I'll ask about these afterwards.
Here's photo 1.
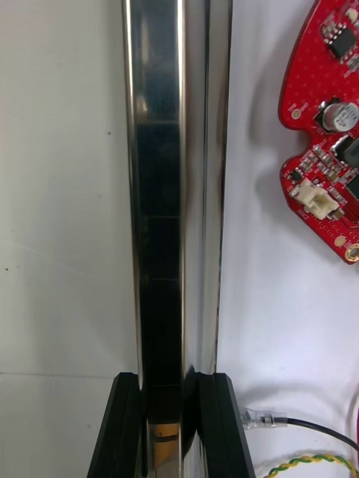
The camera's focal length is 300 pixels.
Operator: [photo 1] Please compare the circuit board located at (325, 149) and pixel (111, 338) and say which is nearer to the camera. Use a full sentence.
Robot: When the circuit board located at (325, 149) and pixel (111, 338) are compared by distance to the camera, the closer is the circuit board located at (325, 149).
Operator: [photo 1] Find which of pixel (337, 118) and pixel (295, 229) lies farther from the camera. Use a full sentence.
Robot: From the camera's viewpoint, the farther of pixel (337, 118) and pixel (295, 229) is pixel (295, 229).
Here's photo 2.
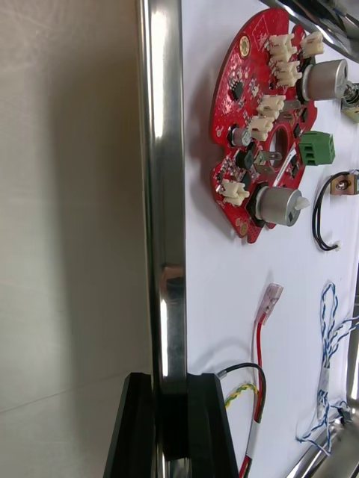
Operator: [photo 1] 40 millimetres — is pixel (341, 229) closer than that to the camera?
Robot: no
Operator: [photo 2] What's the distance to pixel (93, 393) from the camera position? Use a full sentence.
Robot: Seen from the camera, pixel (93, 393) lies at a depth of 159 millimetres.
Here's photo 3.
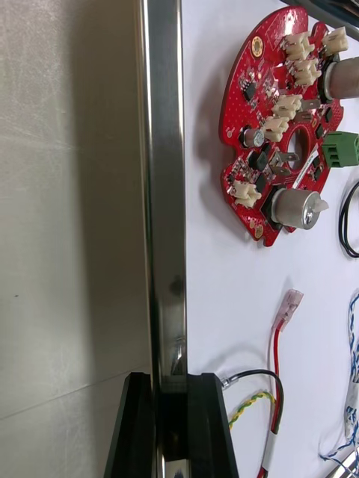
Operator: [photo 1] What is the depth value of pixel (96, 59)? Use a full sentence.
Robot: Measured from the camera, pixel (96, 59) is 82 millimetres away.
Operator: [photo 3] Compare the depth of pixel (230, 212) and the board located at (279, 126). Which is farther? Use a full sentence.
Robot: Between pixel (230, 212) and the board located at (279, 126), the one lying at greater depth is pixel (230, 212).
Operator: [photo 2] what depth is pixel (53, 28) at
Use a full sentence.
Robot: The picture puts pixel (53, 28) at a depth of 121 millimetres.
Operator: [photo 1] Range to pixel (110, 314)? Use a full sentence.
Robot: The camera is separated from pixel (110, 314) by 108 millimetres.
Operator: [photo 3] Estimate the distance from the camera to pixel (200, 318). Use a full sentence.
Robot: The depth at pixel (200, 318) is 142 millimetres.
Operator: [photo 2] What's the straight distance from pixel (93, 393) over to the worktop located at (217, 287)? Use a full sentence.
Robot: The distance from pixel (93, 393) to the worktop located at (217, 287) is 97 millimetres.
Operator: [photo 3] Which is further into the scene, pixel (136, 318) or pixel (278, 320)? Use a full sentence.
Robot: When pixel (136, 318) and pixel (278, 320) are compared by camera distance, the farther is pixel (278, 320).
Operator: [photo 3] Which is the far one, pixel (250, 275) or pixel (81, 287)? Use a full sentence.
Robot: Of the two, pixel (250, 275) and pixel (81, 287), the farther is pixel (250, 275).
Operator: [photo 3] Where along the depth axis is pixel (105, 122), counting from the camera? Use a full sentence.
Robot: Pixel (105, 122) is at a depth of 105 millimetres.
